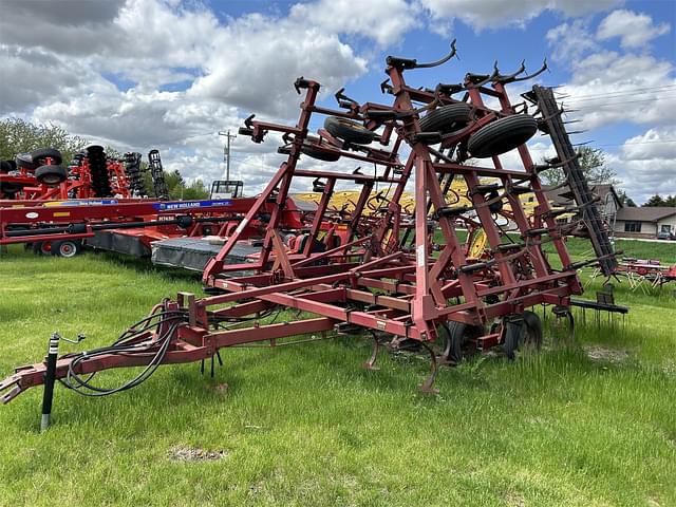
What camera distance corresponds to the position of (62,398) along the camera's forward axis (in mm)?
3824

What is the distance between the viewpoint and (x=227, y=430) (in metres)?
3.45

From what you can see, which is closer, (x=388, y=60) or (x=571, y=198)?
(x=388, y=60)

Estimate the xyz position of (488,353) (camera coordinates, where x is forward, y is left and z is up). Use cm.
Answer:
(548, -156, -104)

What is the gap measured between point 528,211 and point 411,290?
16.4m

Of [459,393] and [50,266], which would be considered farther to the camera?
[50,266]

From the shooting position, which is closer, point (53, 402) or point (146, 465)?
point (146, 465)

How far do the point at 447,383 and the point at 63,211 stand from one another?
18.9 feet

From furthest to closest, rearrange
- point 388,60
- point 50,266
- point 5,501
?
point 50,266, point 388,60, point 5,501

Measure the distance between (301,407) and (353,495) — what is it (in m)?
1.15

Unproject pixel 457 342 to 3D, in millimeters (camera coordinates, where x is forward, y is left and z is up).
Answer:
(5027, -1142, -850)

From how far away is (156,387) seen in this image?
4.11 meters

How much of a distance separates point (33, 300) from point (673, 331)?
343 inches

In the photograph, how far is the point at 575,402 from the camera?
4.08 metres

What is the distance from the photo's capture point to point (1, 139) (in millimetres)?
34188

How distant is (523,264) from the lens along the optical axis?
5.86 metres

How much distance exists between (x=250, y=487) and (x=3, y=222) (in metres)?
5.25

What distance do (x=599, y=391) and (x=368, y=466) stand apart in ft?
7.50

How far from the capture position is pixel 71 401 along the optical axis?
3766 millimetres

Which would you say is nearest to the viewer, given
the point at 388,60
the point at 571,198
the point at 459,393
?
the point at 459,393

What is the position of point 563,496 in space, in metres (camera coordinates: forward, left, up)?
(2.78, -1.19, -1.28)

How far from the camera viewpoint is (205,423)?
11.6ft

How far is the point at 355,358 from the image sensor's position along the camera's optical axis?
203 inches
